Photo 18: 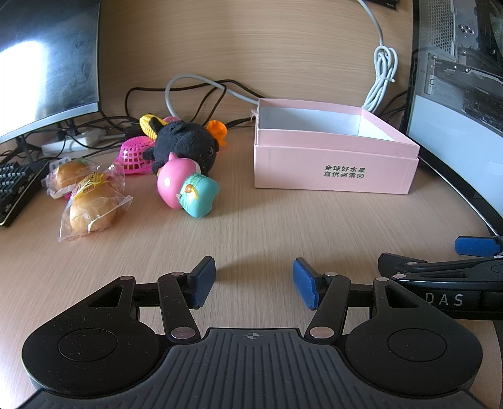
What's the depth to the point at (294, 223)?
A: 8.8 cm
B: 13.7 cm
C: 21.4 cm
C
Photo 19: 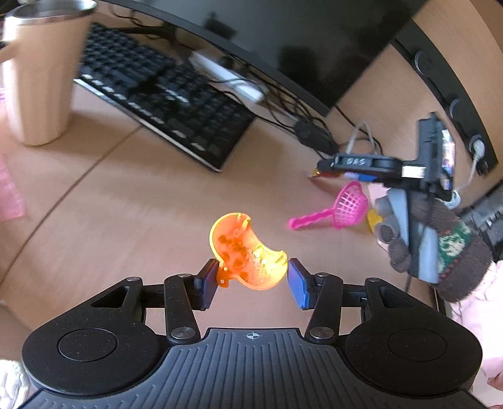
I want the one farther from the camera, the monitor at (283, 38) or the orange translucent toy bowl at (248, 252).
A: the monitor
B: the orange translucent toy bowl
A
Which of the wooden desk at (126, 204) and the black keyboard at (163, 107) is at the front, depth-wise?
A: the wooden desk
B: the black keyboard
A
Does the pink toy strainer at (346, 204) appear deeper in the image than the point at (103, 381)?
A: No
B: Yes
B
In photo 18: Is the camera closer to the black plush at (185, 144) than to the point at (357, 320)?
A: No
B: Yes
A
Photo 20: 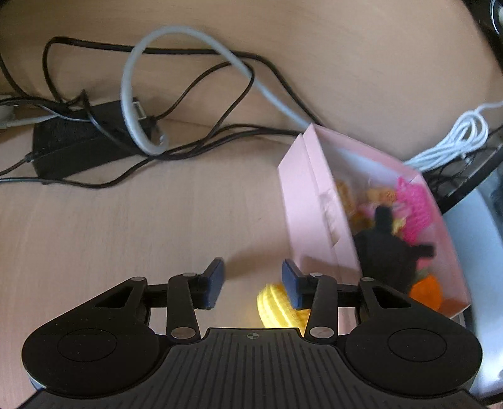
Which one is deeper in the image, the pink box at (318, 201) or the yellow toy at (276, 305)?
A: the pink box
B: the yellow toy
A
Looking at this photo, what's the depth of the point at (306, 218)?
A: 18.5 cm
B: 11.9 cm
A
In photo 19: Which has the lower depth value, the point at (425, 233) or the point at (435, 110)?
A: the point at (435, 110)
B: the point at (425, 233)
B
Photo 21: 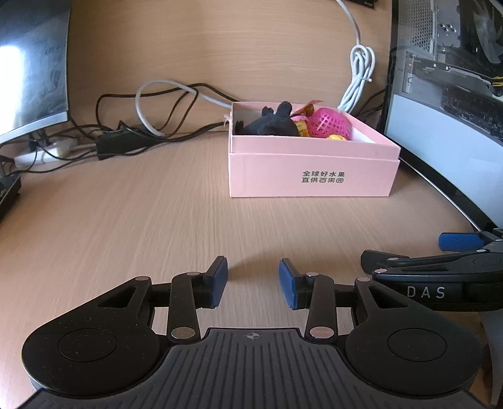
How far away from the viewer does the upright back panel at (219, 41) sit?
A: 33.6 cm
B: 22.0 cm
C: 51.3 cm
A
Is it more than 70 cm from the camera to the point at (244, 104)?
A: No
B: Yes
A
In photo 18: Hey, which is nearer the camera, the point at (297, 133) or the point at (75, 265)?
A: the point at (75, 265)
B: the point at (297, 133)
A
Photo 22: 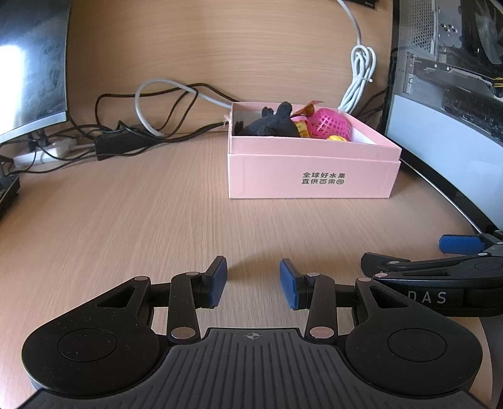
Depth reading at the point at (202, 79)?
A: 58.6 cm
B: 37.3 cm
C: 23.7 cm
B
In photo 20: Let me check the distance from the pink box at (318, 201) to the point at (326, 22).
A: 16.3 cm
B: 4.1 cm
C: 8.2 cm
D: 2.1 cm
A
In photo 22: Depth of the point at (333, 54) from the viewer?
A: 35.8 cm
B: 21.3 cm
A
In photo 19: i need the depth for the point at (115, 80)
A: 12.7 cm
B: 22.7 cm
B
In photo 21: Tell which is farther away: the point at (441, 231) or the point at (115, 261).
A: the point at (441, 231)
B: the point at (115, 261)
A
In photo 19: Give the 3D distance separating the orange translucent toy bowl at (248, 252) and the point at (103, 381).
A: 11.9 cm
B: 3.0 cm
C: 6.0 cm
A
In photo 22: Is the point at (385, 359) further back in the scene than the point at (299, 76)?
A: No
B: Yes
A
